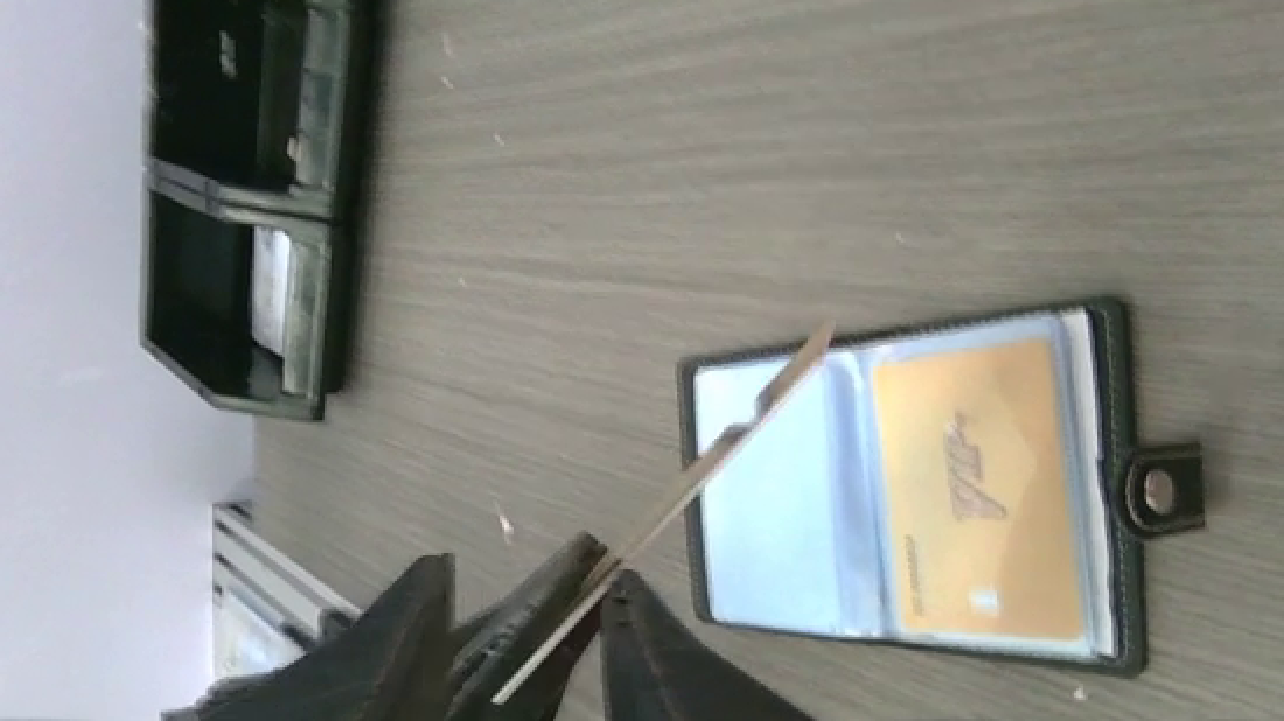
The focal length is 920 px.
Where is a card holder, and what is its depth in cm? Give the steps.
Location: (953, 491)
Edges: (930, 648), (970, 321)
Apparent size = sqrt((970 - 930)**2 + (648 - 321)**2) = 329 px
True size ~ 10.0 cm
Depth = focal length * true size / apparent size = 920 * 10.0 / 329 = 28.0 cm
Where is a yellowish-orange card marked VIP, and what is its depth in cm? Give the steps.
Location: (970, 418)
Edges: (961, 350), (993, 633)
Apparent size = sqrt((993 - 961)**2 + (633 - 350)**2) = 285 px
True size ~ 8.4 cm
Depth = focal length * true size / apparent size = 920 * 8.4 / 285 = 27.1 cm
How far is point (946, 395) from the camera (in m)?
0.269
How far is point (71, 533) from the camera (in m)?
0.718
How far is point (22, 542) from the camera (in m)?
0.698
